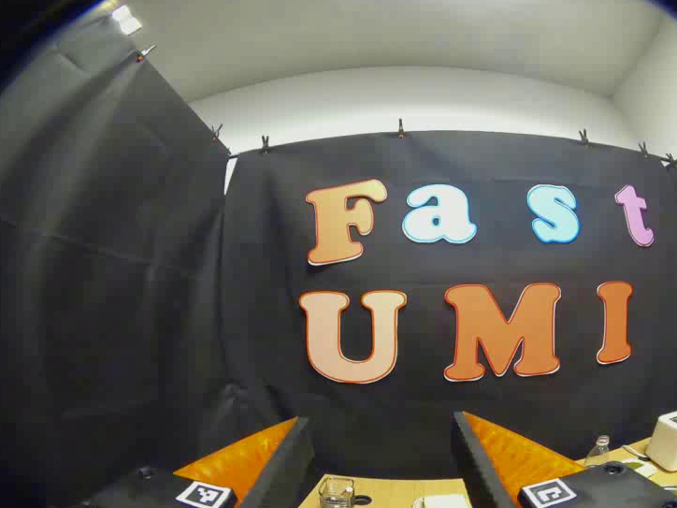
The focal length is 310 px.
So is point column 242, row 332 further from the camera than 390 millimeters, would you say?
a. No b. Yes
b. Yes
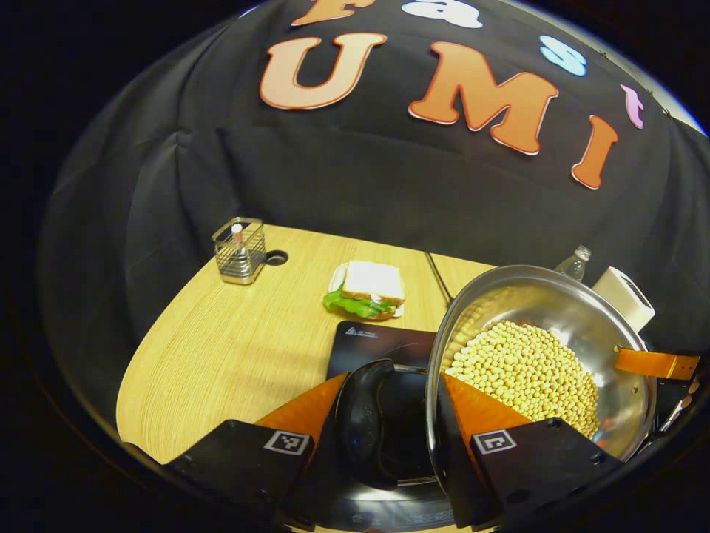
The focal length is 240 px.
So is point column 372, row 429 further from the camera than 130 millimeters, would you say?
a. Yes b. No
b. No
